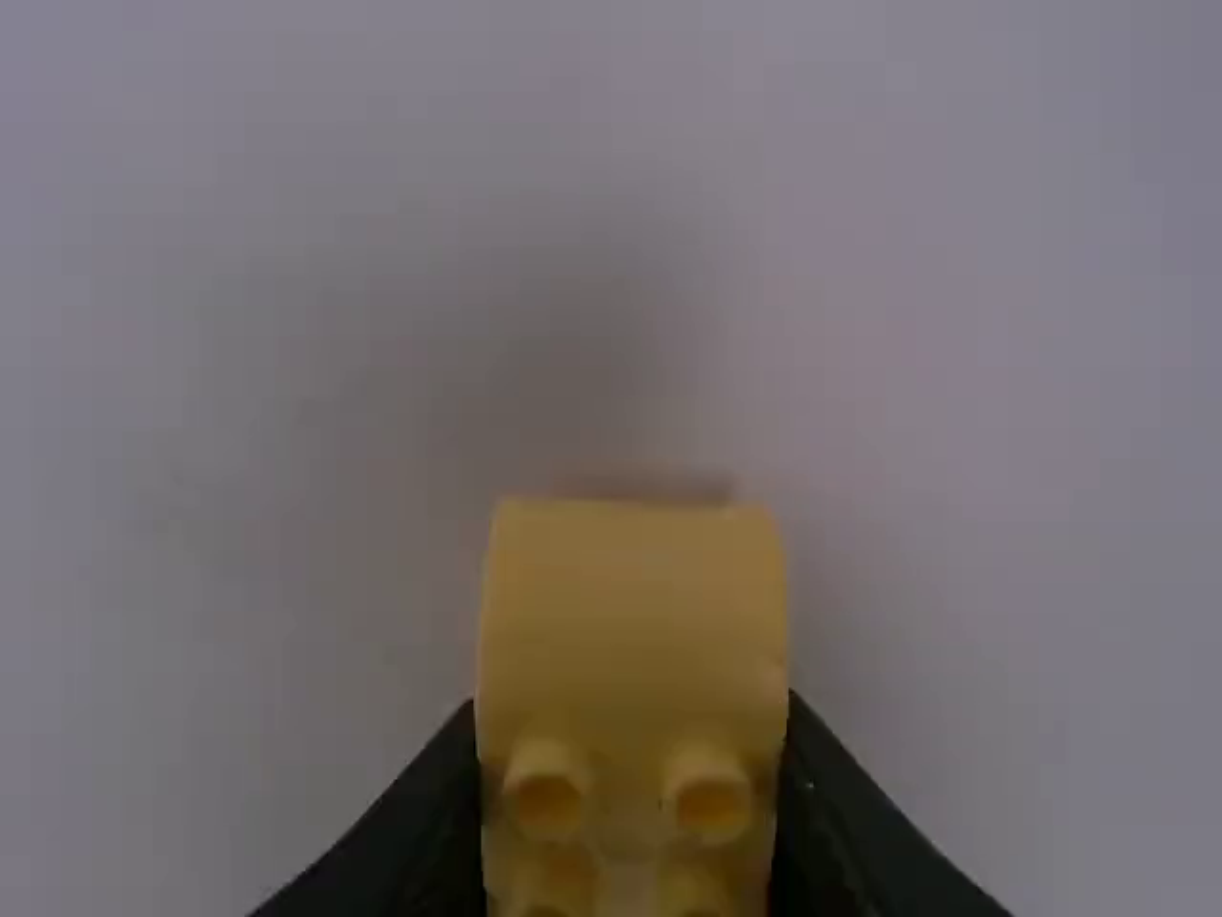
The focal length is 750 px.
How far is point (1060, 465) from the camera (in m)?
0.105
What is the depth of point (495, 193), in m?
0.093
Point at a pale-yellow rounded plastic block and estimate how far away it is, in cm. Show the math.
Pixel: (634, 686)
Edges: (476, 708), (785, 708)
Span in the image = 785 − 476 = 309 px
Actual span ≈ 3.2 cm
Depth = focal length × actual span ÷ span in the image = 750 × 3.2 ÷ 309 = 7.8 cm
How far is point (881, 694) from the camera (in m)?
0.110
